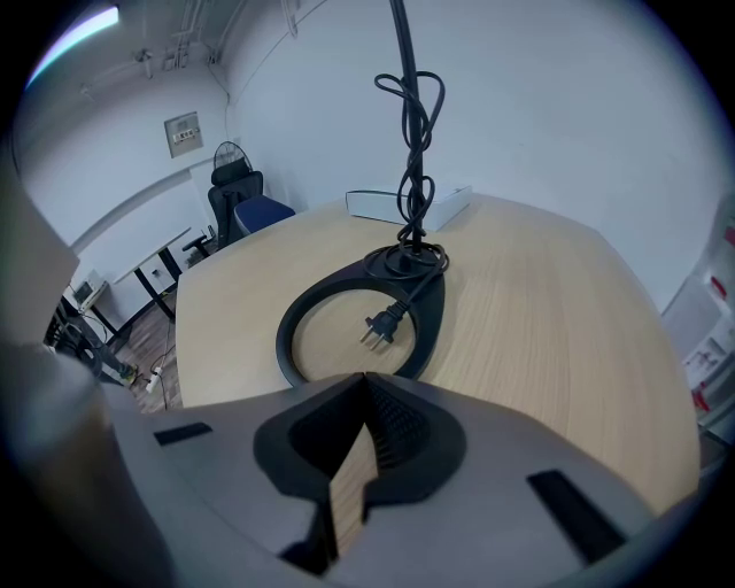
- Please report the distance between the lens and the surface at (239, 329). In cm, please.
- 18.4cm
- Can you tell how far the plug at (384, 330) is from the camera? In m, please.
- 0.147m
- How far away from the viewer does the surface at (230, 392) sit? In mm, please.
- 124mm
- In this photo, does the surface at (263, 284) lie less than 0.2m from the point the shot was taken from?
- no
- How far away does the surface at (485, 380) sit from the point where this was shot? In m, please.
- 0.116m
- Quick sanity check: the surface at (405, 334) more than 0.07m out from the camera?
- yes
